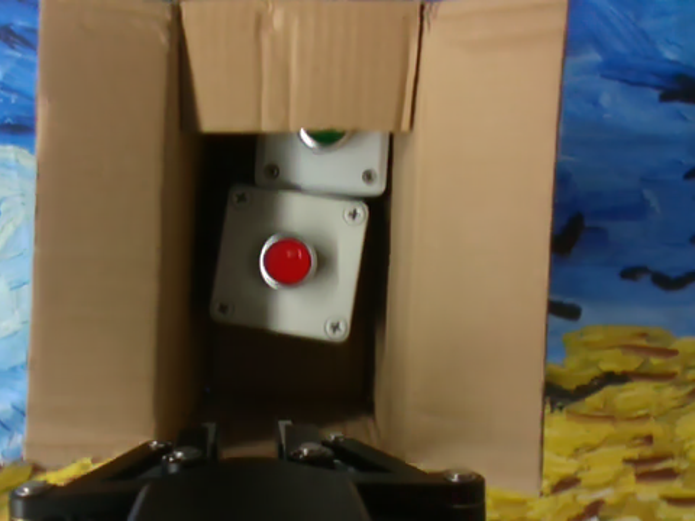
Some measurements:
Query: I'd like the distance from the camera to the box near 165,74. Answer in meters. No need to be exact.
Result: 0.28 meters
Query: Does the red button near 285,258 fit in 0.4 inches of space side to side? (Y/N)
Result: N
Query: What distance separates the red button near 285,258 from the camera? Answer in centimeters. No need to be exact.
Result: 32 centimeters
